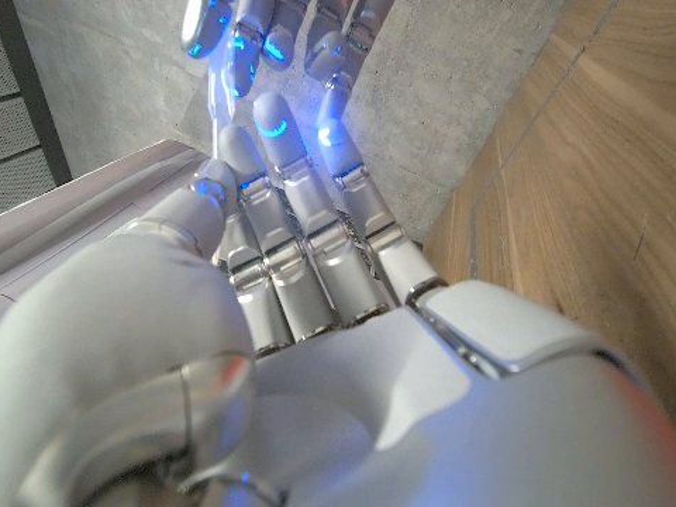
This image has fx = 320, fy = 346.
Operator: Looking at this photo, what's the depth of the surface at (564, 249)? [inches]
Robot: About 12.9 inches
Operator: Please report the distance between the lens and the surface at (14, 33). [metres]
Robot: About 1.016 metres
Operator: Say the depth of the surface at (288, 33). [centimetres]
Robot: About 16.8 centimetres
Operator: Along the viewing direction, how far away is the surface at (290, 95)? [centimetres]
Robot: About 88.4 centimetres
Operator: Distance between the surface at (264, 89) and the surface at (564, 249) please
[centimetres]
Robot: About 83.4 centimetres
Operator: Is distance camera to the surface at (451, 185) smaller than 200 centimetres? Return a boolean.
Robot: True
